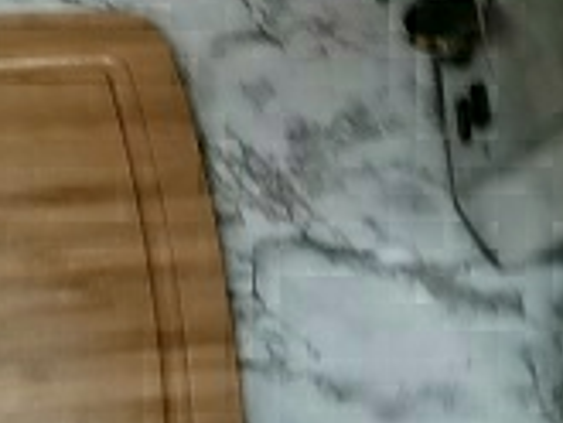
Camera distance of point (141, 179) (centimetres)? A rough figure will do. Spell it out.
Thirty-seven centimetres.
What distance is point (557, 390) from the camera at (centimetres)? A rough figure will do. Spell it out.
Thirty-nine centimetres.
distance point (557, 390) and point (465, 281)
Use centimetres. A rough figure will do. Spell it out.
Five centimetres.
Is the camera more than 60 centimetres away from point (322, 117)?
No.
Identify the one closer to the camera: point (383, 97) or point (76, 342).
Point (76, 342).
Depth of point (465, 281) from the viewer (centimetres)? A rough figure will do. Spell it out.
Forty centimetres.
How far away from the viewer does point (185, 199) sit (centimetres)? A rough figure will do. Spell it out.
Thirty-seven centimetres.
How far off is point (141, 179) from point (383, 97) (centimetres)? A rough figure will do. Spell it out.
Ten centimetres.
